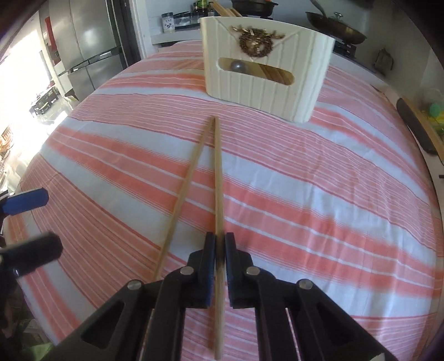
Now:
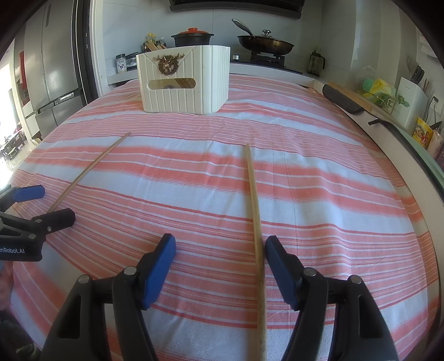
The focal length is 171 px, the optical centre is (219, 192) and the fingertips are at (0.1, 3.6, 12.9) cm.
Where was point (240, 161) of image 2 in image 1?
[340, 229]
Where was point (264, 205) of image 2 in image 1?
[348, 295]
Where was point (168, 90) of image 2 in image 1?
[249, 78]
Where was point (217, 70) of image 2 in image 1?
[324, 70]
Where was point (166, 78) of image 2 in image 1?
[248, 60]
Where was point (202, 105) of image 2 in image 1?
[295, 110]
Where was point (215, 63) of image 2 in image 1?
[325, 61]
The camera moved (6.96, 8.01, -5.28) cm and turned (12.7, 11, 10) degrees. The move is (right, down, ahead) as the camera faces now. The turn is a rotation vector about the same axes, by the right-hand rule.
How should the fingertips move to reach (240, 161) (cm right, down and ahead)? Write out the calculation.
Match in image 1: (340, 229)
Lens distortion: large, but it mostly cancels out here
Corrected for the turn = (340, 229) rotated by (-12.7, -11, -10) degrees = (309, 246)
Disparity in y = 246 - 161 = 85 px
Pixels from centre = 246 - 192 = 54 px
Depth = (focal length · move down - pixels from centre · move ahead) / disparity = (171 · 8.01 - 54 · (-5.28)) / 85 = (1369.71 - (-285.12)) / 85 = 1654.83 / 85 = 19.5 cm
Right of the camera = (x - centre x) · depth / focal length = (240 - 219) · 19.5 / 171 = 2.4 cm
Down from the camera = (y - centre y) · depth / focal length = (161 - 192) · 19.5 / 171 = -3.5 cm
From the fingertips = (right, down, depth) - fingertips = (2.4, -3.5, 19.5) - (0.1, 3.6, 12.9) = (2.3, -7.1, 6.6) cm
Between the fingers? no
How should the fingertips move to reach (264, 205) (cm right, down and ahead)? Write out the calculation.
Match in image 1: (348, 295)
Lens distortion: too large to triangulate
Estimated depth ≈ 14.7 cm
Right of the camera ≈ 4.0 cm
Down from the camera ≈ 1.2 cm
From the fingertips = (right, down, depth) - fingertips = (4.0, 1.2, 14.7) - (0.1, 3.6, 12.9) = (3.9, -2.4, 1.8) cm
Between the fingers? no
